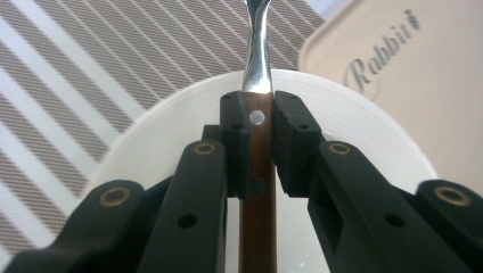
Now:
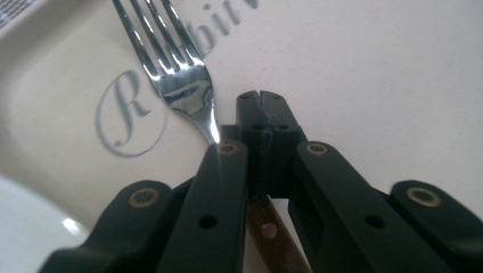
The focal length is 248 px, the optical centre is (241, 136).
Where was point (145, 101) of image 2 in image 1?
[367, 75]
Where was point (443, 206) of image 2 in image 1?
on the gripper
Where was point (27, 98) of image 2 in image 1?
[312, 68]
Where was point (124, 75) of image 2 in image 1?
[356, 60]
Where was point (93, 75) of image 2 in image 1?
[341, 59]
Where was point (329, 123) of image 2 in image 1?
[462, 95]
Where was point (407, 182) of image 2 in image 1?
on the gripper
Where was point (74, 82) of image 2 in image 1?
[332, 62]
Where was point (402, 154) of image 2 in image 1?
out of view
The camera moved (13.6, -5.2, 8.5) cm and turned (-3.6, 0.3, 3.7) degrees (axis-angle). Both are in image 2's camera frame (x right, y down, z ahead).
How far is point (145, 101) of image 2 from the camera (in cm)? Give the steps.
Same point in image 1: (367, 75)
Lens distortion: small
Without the rotation = (367, 75) rotated by (3.6, -0.3, -3.7) degrees = (363, 50)
Disparity in x = 363 - 145 = 218 px
Pixels from centre = 363 - 241 = 122 px
Depth = (focal length × move right - pixels from centre × move ahead) / disparity = (248 × 13.6 - 122 × 8.5) / 218 = (3372.8 - 1037) / 218 = 2335.8 / 218 = 10.7 cm
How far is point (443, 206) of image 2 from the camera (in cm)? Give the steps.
Same point in image 1: it moves with the camera, so can't triangulate
Estimated depth ≈ 5.9 cm
